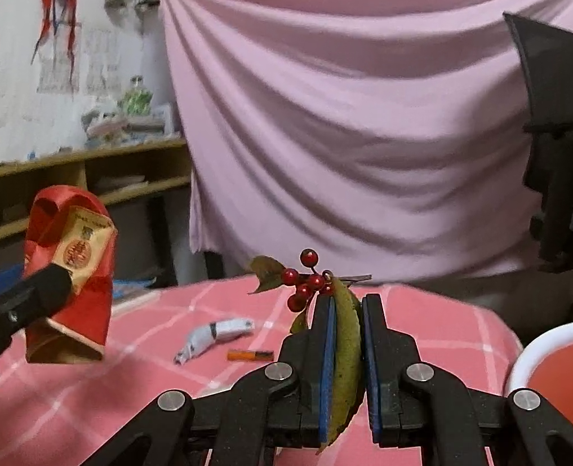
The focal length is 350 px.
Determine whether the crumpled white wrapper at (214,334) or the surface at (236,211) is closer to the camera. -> crumpled white wrapper at (214,334)
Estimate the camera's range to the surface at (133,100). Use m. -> 1.132
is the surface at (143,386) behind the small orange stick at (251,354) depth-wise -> no
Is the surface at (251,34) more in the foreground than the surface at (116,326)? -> no
